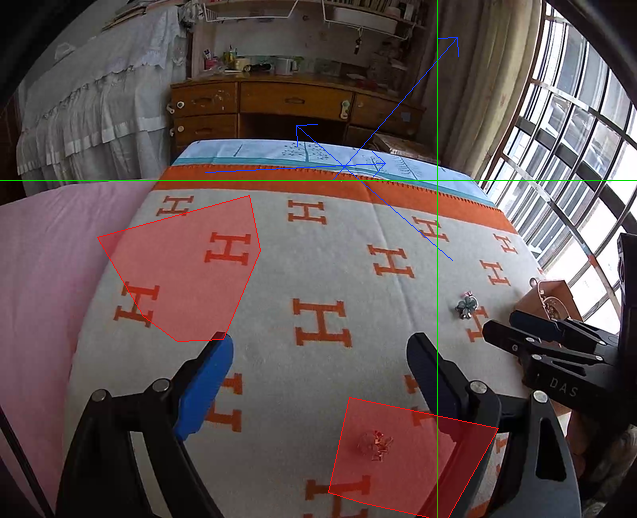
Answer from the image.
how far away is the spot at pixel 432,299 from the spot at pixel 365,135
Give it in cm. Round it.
99 cm
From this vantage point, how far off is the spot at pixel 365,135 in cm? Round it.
98 cm
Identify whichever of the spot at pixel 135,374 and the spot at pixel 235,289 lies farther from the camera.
The spot at pixel 235,289
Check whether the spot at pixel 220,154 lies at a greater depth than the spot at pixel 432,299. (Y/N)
Y
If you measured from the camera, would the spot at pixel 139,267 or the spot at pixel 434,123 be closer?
The spot at pixel 139,267
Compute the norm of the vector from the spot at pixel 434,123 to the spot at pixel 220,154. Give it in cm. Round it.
97 cm
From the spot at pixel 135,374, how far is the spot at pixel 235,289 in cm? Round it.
12 cm
